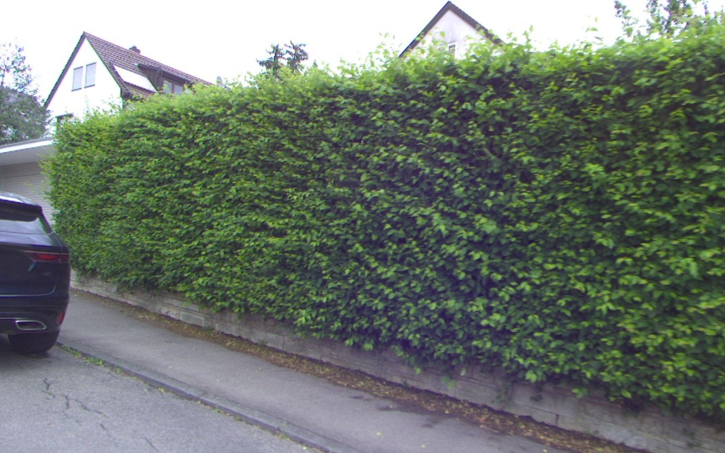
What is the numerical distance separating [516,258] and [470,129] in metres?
1.19

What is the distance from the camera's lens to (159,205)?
7.57 metres

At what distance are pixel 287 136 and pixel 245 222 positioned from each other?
3.66 ft

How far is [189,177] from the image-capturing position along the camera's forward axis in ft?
23.7

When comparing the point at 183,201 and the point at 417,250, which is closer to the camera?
the point at 417,250

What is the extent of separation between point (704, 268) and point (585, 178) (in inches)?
43.7

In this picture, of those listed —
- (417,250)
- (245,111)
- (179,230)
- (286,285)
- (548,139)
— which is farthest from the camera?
(179,230)

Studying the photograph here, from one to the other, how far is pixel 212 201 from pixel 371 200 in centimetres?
262

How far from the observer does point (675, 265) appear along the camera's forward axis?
3.69 m

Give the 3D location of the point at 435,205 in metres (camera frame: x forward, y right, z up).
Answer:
(4.99, 0.71, 0.20)

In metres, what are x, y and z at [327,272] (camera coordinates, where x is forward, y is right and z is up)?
(5.64, -0.37, -0.48)

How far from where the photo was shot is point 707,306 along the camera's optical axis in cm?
353

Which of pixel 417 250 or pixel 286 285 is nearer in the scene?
pixel 417 250

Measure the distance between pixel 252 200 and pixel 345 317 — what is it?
1.81m

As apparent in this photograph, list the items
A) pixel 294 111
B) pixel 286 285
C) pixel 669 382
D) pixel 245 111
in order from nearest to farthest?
pixel 669 382 < pixel 294 111 < pixel 286 285 < pixel 245 111

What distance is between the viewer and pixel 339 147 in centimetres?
580

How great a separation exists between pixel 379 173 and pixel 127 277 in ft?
17.3

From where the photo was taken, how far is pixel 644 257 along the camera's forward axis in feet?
12.5

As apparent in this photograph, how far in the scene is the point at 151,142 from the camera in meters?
7.95

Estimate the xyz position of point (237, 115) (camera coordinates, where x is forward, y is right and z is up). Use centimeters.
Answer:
(680, -156, 134)

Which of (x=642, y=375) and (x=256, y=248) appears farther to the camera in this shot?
(x=256, y=248)

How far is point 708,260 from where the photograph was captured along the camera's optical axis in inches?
140

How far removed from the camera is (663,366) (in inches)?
149
